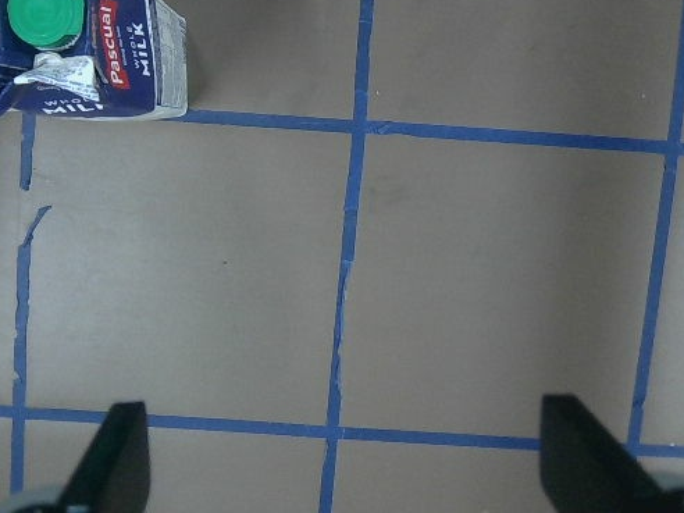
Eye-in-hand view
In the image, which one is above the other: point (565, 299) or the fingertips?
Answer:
point (565, 299)
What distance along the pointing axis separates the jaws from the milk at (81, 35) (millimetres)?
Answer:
131 mm
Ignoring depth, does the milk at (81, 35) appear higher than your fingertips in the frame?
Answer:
yes
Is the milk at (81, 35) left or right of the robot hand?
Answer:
left
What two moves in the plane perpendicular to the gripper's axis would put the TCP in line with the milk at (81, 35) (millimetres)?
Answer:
left: 105 mm / up: 110 mm
